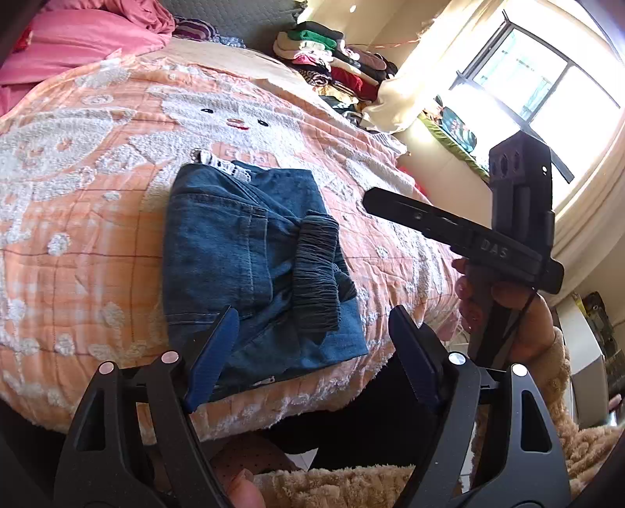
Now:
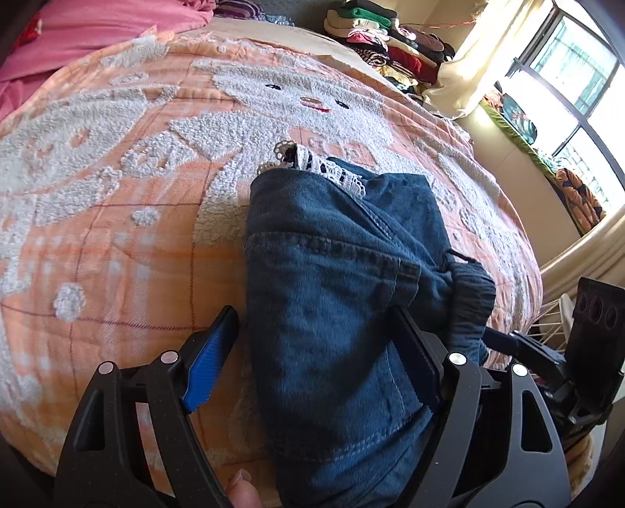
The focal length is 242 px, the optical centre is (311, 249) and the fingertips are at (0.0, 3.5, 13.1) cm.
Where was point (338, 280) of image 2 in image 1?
[211, 214]
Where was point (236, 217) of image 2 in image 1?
[167, 198]
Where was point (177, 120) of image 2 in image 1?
[134, 136]
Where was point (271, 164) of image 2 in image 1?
[187, 163]
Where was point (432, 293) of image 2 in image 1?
[279, 228]
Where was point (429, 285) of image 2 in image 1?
[276, 223]
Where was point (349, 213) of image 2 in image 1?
[227, 186]
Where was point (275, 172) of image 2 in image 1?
[187, 166]
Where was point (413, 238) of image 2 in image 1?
[280, 205]
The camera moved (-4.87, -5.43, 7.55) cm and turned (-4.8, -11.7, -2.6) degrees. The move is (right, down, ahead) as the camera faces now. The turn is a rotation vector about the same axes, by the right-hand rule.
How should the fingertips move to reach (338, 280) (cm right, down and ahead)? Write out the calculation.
Same point in image 1: (211, 214)
Lens distortion: small
Without the rotation = (211, 214) rotated by (4.8, 11.7, 2.6) degrees = (266, 192)
Shift in y = 192 - 280 = -88 px
Pixels from centre = 192 - 249 = -57 px
Depth = (focal length * move down - pixels from centre * move ahead) / shift = (242 * (-5.43) - (-57) * 7.55) / (-88) = (-1314.06 - (-430.35)) / (-88) = -883.71 / (-88) = 10.0 cm
Right of the camera = (x - centre x) * depth / focal length = (338 - 311) * 10.0 / 242 = 1.1 cm
Down from the camera = (y - centre y) * depth / focal length = (280 - 249) * 10.0 / 242 = 1.3 cm
Offset = (right, down, depth) - fingertips = (1.1, 1.3, 10.0) - (0.0, 3.5, 13.1) = (1.1, -2.2, -3.1) cm
Is that point where the fingertips would close? no
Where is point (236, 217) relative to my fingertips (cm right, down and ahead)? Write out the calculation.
Same point in image 1: (167, 198)
Lens distortion: too large to triangulate
Depth by eye: about 14.8 cm
Right of the camera: about -4.8 cm
Down from the camera: about -2.0 cm
Offset = (right, down, depth) - fingertips = (-4.8, -2.0, 14.8) - (0.0, 3.5, 13.1) = (-4.8, -5.5, 1.7) cm
Is that point where the fingertips would close? no
